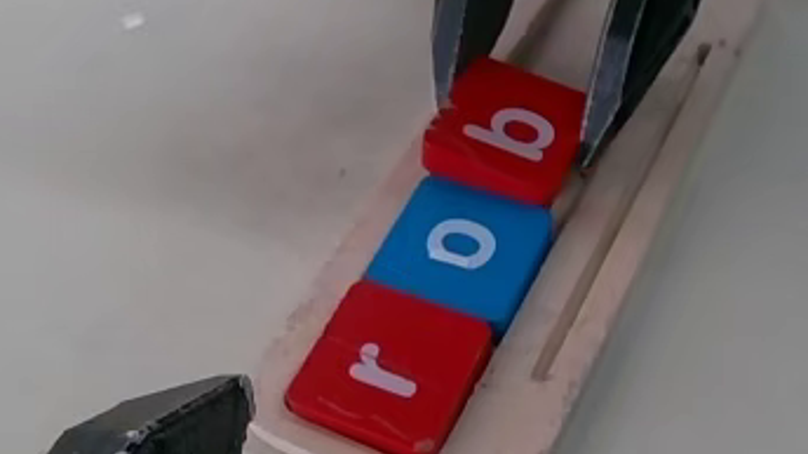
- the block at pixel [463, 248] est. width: 0.032 metres
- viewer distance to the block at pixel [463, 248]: 0.199 metres
